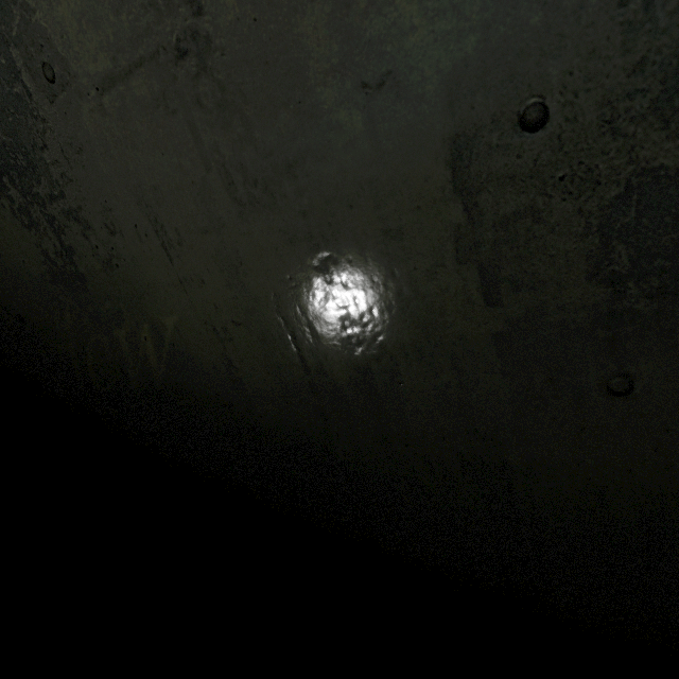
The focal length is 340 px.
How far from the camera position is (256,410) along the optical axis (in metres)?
1.10

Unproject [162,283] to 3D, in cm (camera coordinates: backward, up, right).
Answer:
(-99, 16, -52)

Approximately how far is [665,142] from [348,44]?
0.49 metres

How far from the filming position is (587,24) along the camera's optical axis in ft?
1.45

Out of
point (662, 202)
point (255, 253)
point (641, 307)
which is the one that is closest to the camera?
point (662, 202)

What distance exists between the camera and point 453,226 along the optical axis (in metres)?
0.62

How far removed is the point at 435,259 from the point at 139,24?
29.2 inches

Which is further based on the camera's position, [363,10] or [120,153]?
[120,153]

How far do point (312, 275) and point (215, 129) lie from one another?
1.17ft

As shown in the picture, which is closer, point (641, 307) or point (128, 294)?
point (641, 307)

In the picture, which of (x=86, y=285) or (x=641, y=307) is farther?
(x=86, y=285)

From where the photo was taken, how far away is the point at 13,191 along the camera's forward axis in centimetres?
107

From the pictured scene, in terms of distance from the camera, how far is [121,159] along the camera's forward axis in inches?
33.1

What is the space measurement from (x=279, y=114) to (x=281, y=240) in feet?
0.78

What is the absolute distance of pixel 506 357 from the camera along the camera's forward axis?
0.69 metres

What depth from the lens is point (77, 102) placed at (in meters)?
0.81

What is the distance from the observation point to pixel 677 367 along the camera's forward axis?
582mm

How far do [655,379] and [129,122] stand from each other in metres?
1.20

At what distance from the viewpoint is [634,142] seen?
1.56 feet

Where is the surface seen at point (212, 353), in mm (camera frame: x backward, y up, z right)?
(-1055, -44, -394)

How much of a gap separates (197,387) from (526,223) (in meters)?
1.07

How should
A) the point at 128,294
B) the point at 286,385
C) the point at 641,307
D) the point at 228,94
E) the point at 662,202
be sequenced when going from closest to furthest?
the point at 662,202, the point at 641,307, the point at 228,94, the point at 286,385, the point at 128,294

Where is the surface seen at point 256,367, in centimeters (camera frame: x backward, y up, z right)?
(-100, -8, -25)
